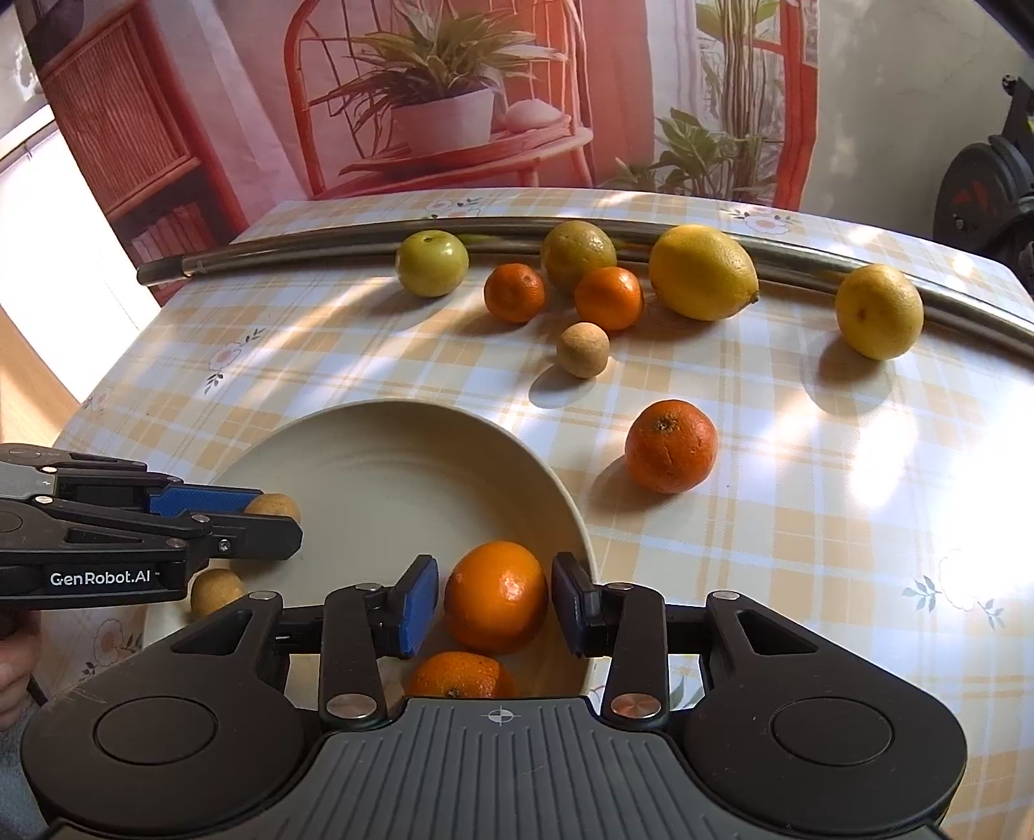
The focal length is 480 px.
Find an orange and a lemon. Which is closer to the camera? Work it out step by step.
Orange: pixel (497, 593), depth ≈ 14.2 cm
Lemon: pixel (702, 273), depth ≈ 22.4 cm
Comparison: 14.2 < 22.4
Closer to the camera: orange
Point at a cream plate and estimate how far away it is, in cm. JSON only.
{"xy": [389, 483], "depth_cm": 21.7}
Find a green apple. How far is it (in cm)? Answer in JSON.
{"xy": [432, 260], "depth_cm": 28.3}
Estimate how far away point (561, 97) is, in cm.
55.6
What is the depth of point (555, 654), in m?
0.14
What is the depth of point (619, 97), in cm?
57.0
